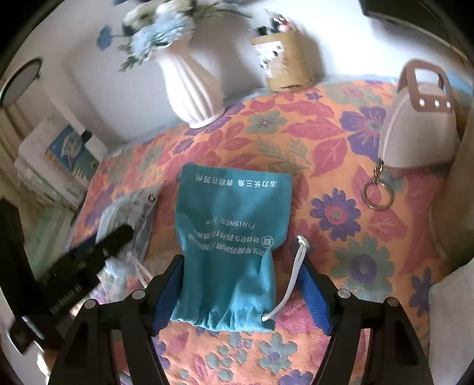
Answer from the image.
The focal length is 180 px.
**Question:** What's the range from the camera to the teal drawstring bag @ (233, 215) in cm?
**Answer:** 13.7

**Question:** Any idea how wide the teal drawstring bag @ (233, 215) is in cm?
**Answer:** 6.5

